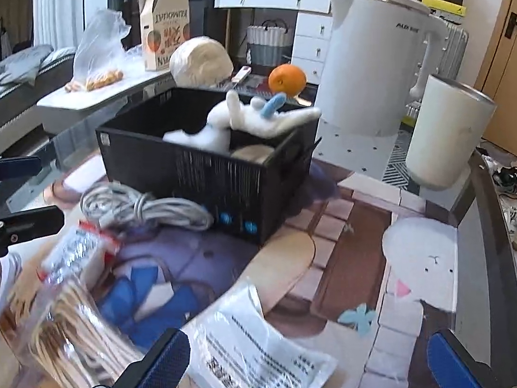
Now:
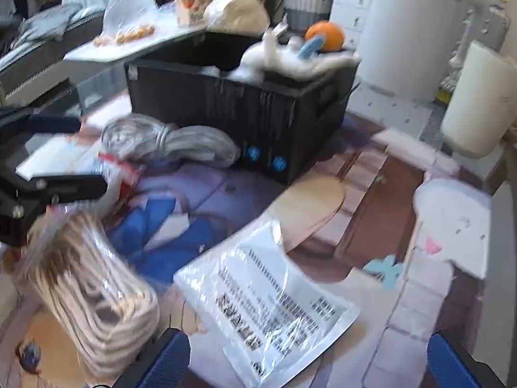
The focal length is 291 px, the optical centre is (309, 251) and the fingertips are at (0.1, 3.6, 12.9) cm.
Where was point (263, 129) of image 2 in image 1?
[233, 196]
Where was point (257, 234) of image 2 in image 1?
[237, 300]
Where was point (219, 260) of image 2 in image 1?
[204, 325]
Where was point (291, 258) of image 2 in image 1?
[271, 319]
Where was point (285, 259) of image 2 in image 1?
[265, 321]
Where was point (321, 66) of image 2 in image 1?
[283, 125]
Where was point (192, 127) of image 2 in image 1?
[166, 198]
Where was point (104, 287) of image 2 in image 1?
[102, 359]
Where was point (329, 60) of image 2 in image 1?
[291, 118]
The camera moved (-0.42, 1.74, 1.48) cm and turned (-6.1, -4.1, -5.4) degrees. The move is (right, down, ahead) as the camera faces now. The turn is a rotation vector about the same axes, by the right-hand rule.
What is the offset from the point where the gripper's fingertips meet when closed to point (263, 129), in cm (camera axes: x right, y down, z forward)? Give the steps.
Same point in image 1: (233, 196)
Lens distortion: too large to triangulate
Depth by eye ~ 17.8 cm
Right of the camera ~ -3.0 cm
Down from the camera ~ -8.1 cm
Offset = (right, down, depth) - fingertips = (-3.0, -8.1, 17.8) - (0.1, 3.6, 12.9) = (-3.1, -11.7, 4.9) cm
Between the fingers? no
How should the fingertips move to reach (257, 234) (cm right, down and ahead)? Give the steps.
Same point in image 1: (237, 300)
Lens distortion: small
Without the rotation = (237, 300) rotated by (6.1, 4.1, 5.4) degrees = (257, 262)
Disparity in y = 262 - 234 = 28 px
Pixels from centre = 262 - 251 = 11 px
Depth = (focal length * move down - pixels from centre * move ahead) / disparity = (291 * 1.74 - 11 * 1.48) / 28 = (506.34 - 16.28) / 28 = 490.06 / 28 = 17.5 cm
Right of the camera = (x - centre x) * depth / focal length = (257 - 309) * 17.5 / 291 = -3.1 cm
Down from the camera = (y - centre y) * depth / focal length = (234 - 251) * 17.5 / 291 = -1.0 cm
Offset = (right, down, depth) - fingertips = (-3.1, -1.0, 17.5) - (0.1, 3.6, 12.9) = (-3.2, -4.6, 4.6) cm
Between the fingers? no
